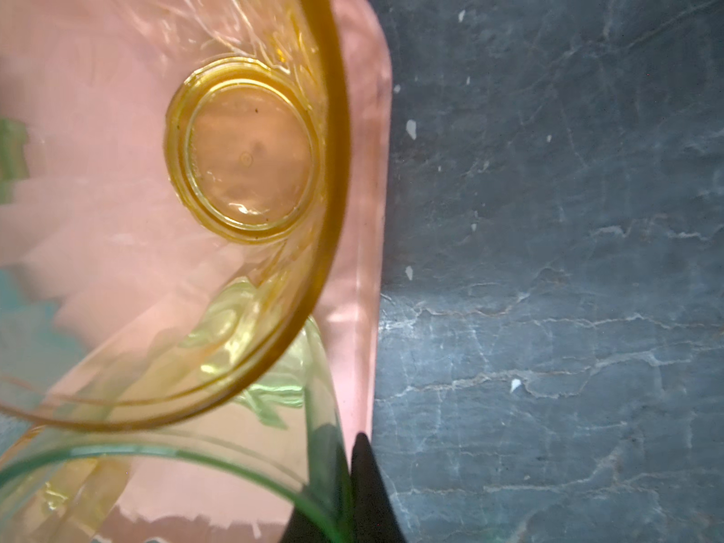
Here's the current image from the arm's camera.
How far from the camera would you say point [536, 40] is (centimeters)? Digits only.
11.5
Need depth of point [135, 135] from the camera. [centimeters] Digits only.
11.8
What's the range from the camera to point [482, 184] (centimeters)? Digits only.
13.0
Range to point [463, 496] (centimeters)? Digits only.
18.3
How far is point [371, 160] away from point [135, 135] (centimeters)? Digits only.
9.6
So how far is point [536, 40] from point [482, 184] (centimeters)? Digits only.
4.9
